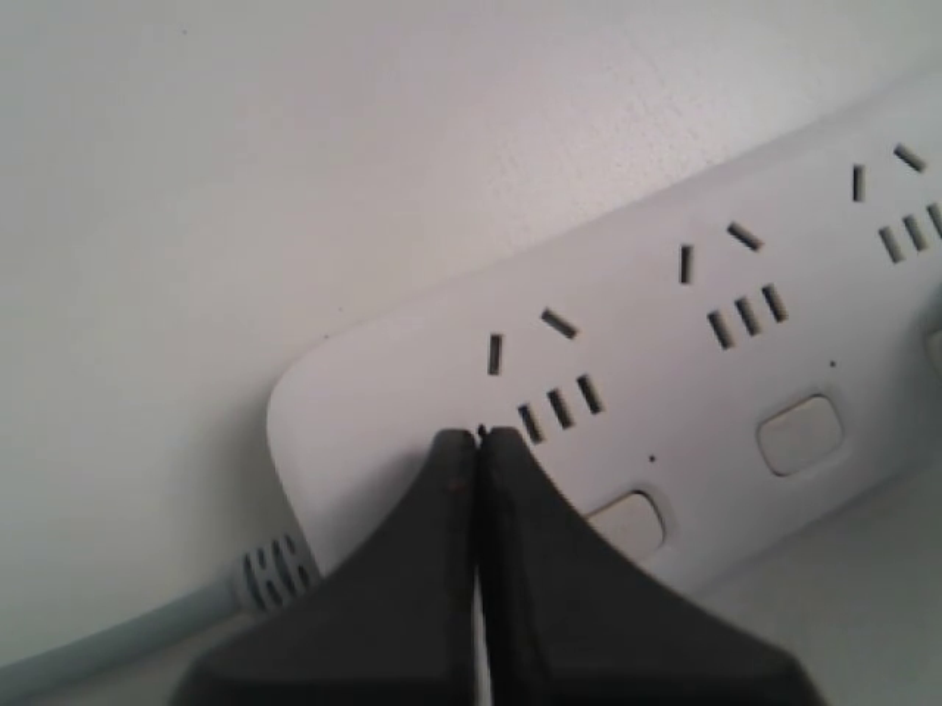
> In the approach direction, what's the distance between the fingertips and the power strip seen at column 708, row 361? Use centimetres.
2.8
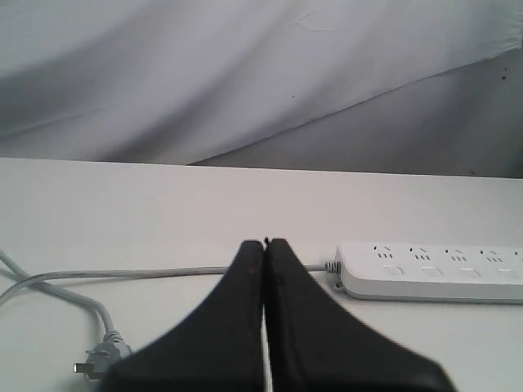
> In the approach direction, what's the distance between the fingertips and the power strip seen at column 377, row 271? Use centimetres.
25.5
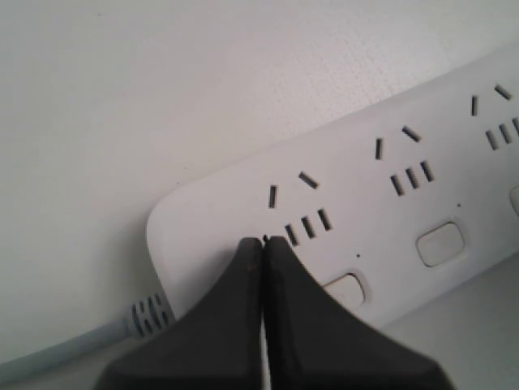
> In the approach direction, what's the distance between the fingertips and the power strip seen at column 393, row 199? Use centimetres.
2.8
